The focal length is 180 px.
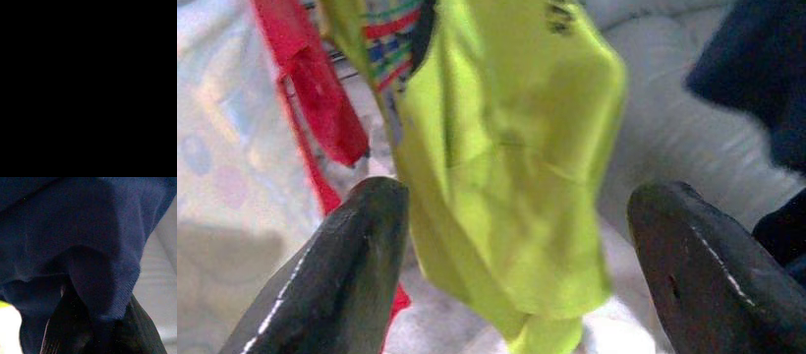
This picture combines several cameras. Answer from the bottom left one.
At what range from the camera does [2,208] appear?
64 millimetres

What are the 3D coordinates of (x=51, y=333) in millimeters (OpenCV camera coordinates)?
(-11, 21, 55)

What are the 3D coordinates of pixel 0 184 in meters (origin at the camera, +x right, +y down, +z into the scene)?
(-0.030, -0.028, 0.060)

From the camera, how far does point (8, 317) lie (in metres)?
0.710

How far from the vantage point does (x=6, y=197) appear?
62 millimetres

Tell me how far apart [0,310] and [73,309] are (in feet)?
2.507

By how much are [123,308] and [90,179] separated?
43 millimetres

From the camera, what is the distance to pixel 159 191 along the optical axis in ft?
0.230

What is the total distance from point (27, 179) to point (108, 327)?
55mm

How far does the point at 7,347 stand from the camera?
65.6 centimetres

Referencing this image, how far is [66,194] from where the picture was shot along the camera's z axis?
5.9 cm

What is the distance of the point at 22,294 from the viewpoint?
11.6 cm

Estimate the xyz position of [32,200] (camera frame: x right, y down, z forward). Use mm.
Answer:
(-20, -23, 64)

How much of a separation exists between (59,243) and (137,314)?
34mm

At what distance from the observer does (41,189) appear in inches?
2.45

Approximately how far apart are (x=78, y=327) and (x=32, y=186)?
49 mm

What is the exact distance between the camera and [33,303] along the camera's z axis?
0.380 feet
